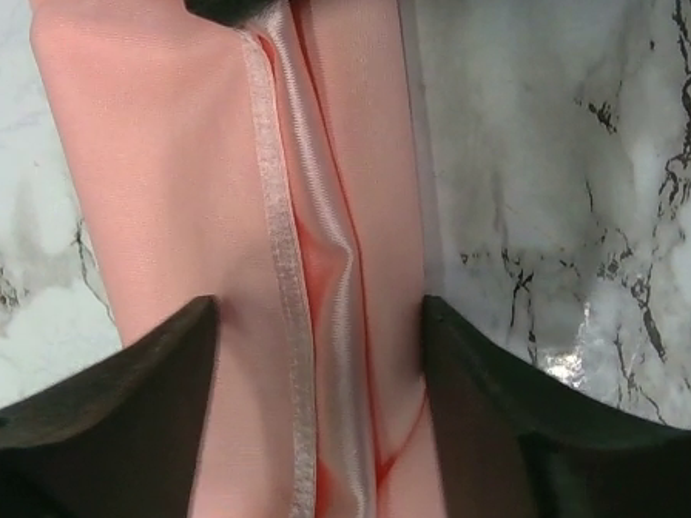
how far is the hand from the pink cloth at (239, 159) at the finger tips Answer: 4.1 cm
